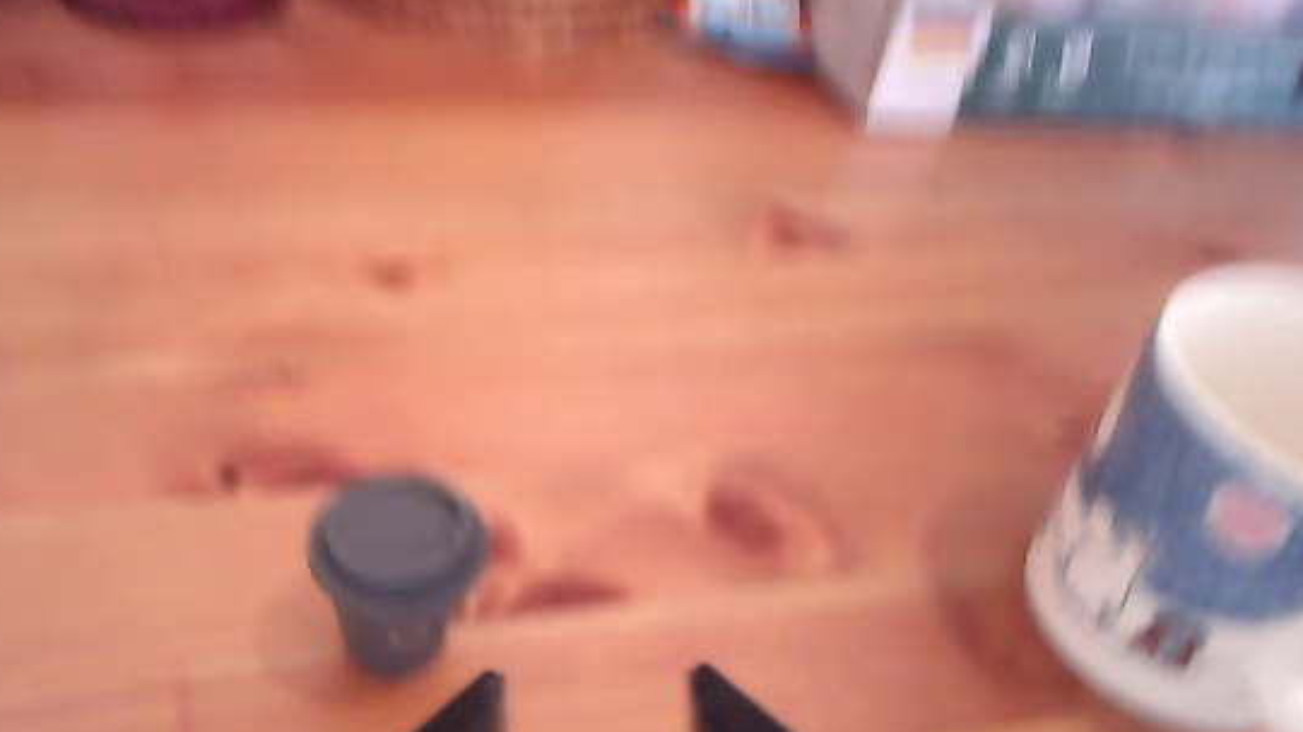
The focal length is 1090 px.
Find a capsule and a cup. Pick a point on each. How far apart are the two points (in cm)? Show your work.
Capsule: at (398, 569), depth ~ 21.4 cm
Cup: at (1193, 506), depth ~ 22.7 cm
Gap across the image ~ 16.3 cm
Depth gap = 22.7 - 21.4 = 1.3 cm
Straight-line distance = sqrt(gap across the image**2 + depth gap**2) = sqrt(16.3**2 + 1.3**2) = 16.4 cm
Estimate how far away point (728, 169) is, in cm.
42.8
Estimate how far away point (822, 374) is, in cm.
34.6
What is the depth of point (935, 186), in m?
0.44
